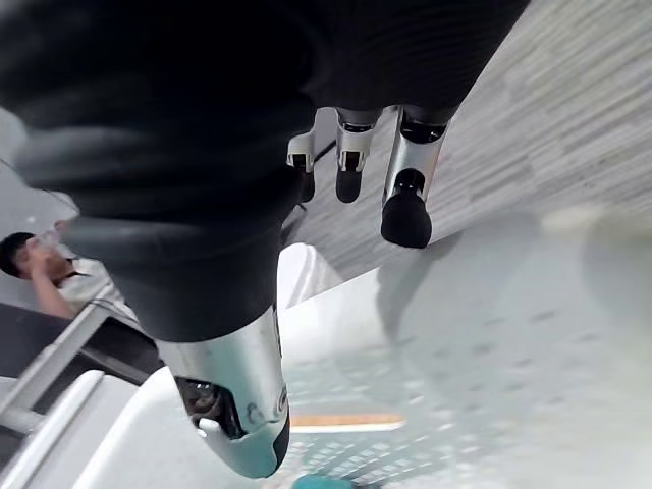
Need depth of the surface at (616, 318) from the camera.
7.7 centimetres

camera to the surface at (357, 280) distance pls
11.0 centimetres

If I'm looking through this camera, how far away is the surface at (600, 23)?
93.0 centimetres

